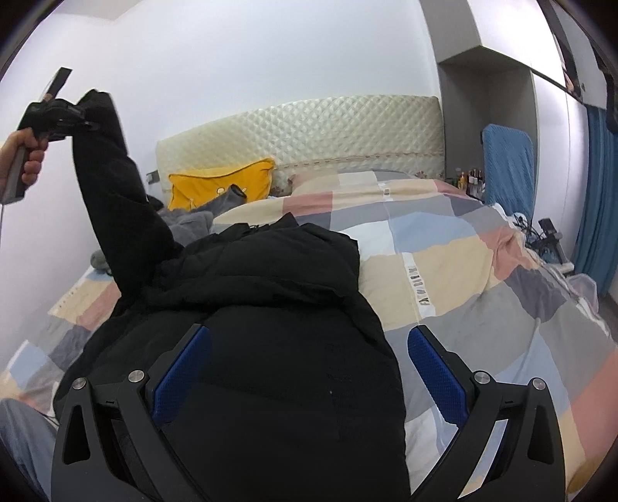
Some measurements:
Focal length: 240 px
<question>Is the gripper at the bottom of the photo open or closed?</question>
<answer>The gripper is open.</answer>
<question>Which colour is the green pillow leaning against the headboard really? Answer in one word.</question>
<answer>Yellow</answer>
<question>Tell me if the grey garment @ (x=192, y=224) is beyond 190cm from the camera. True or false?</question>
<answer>false</answer>
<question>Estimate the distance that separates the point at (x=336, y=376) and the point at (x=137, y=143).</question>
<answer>approx. 188cm</answer>
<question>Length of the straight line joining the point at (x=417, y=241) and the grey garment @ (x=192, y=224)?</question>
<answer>approx. 70cm</answer>
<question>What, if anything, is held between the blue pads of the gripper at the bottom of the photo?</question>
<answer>Nothing is held</answer>
